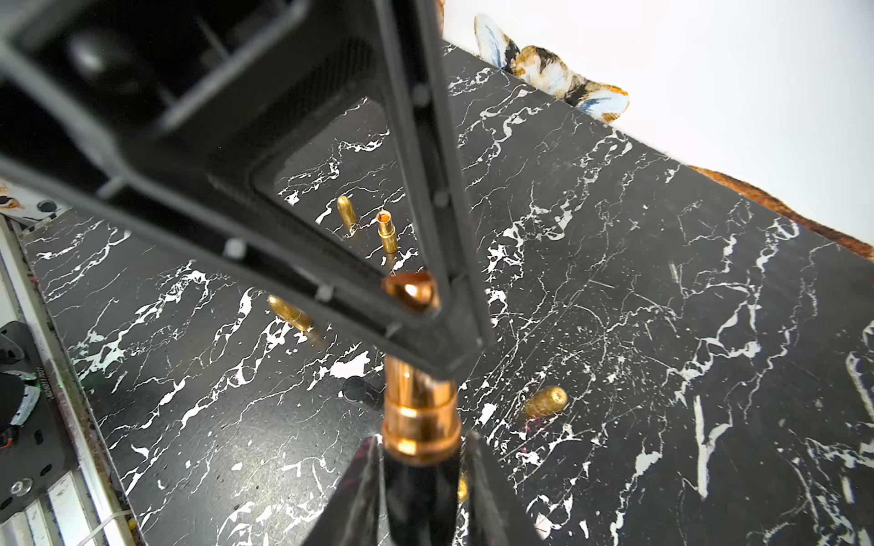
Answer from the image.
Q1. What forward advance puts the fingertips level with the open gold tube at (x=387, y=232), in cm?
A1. 26.7 centimetres.

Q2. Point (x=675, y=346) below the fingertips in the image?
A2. No.

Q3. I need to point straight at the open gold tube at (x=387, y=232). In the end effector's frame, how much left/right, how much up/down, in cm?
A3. Left 4.4 centimetres and down 2.6 centimetres.

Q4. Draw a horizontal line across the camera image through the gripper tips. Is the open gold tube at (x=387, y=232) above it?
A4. Yes.

